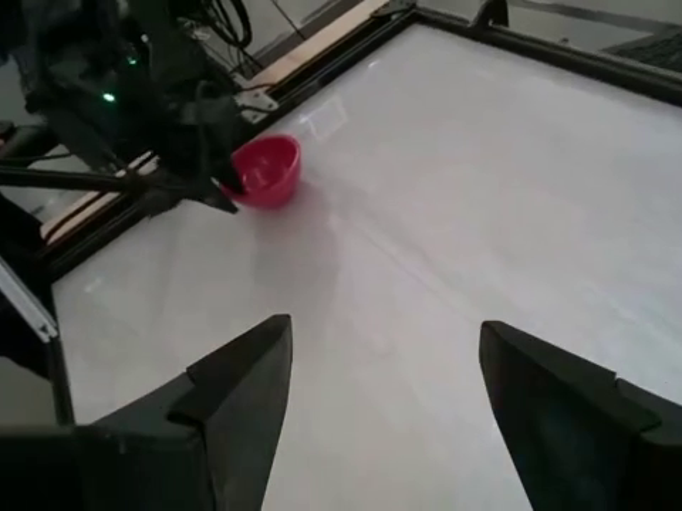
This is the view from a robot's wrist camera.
**Question:** Estimate how far from the lens the surface at x=642, y=94 is.
**Answer:** 534mm

**Question:** Guess how far the table at pixel x=458, y=213 is from the lens.
**Answer:** 523mm

**Question:** Depth to the surface at x=363, y=388, please.
**Answer:** 431mm

**Question:** i need the depth for the surface at x=458, y=257
**Answer:** 485mm

**Question:** Which one is more distant from the lens: the surface at x=405, y=305 or the surface at x=264, y=207?
**Answer:** The surface at x=264, y=207

